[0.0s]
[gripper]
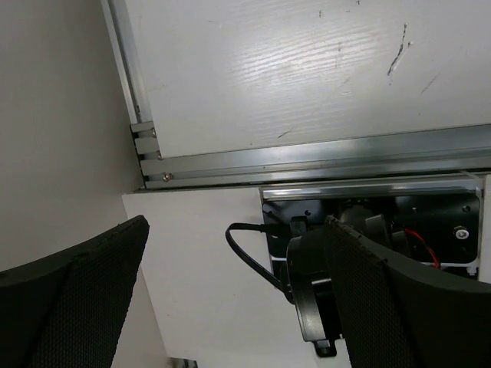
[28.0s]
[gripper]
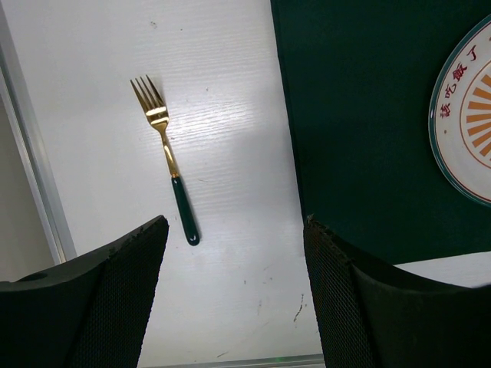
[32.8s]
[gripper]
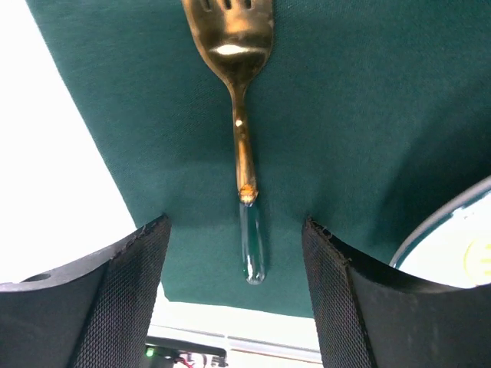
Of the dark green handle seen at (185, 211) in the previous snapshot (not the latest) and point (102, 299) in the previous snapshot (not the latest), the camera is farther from the dark green handle seen at (185, 211) in the previous snapshot (not the latest).
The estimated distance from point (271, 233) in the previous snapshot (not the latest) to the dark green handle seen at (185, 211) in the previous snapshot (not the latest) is ten centimetres.
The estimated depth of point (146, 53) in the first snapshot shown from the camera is thirty-three centimetres.
